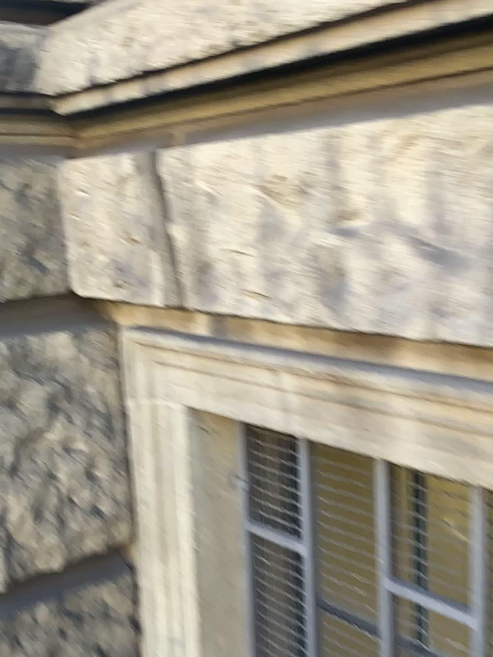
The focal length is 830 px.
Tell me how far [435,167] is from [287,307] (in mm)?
280

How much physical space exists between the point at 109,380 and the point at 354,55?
0.82 metres

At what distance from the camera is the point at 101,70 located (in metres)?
1.30

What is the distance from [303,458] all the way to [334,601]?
27cm

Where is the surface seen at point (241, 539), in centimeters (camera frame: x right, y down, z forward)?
(-1, 41, 158)

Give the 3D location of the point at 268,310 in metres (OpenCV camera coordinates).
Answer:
(0.03, -0.02, 1.12)

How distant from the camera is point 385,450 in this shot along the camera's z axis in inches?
43.0

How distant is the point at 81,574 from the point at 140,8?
41.7 inches

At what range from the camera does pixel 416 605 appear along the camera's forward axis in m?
1.29

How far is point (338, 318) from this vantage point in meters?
1.01

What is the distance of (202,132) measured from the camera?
48.5 inches

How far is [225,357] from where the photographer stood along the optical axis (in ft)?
4.28

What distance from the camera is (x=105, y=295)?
4.86 ft

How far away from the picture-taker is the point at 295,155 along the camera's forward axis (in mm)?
1045

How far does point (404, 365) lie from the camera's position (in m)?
1.00

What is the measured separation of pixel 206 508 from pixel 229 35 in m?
0.86

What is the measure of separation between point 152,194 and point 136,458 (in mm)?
523

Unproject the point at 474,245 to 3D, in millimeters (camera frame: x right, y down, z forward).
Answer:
(237, -87, 855)
